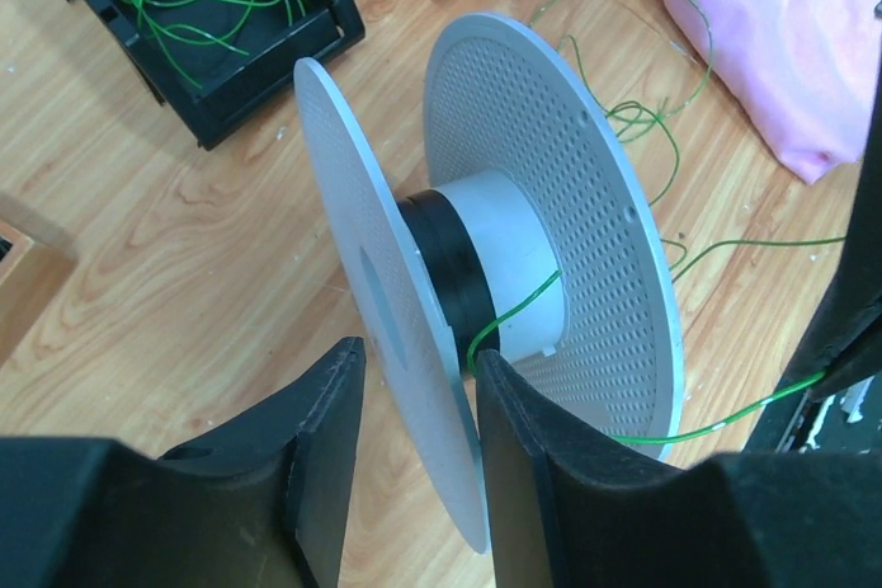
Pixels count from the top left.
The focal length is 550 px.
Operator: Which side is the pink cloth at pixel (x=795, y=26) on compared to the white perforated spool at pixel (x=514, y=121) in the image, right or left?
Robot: right
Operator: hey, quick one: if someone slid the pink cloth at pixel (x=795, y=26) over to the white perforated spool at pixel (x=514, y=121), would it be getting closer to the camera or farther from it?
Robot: closer
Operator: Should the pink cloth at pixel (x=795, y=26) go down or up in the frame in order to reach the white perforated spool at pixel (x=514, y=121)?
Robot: down
